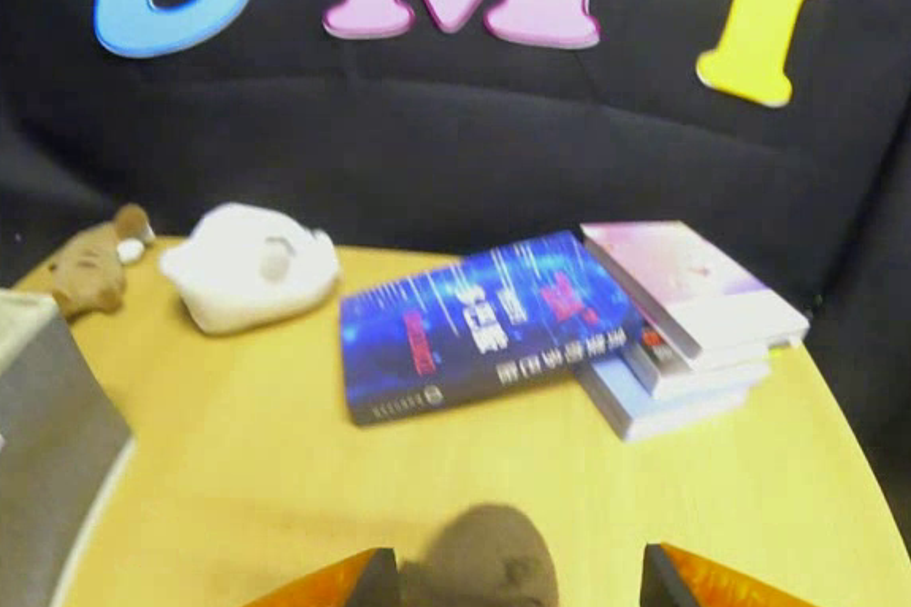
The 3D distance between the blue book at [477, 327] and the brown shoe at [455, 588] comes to 27.2 centimetres.
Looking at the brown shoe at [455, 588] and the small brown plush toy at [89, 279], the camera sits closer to the brown shoe.
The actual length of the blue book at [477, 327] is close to 26.8 centimetres.
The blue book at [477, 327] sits 45.9 centimetres from the camera.
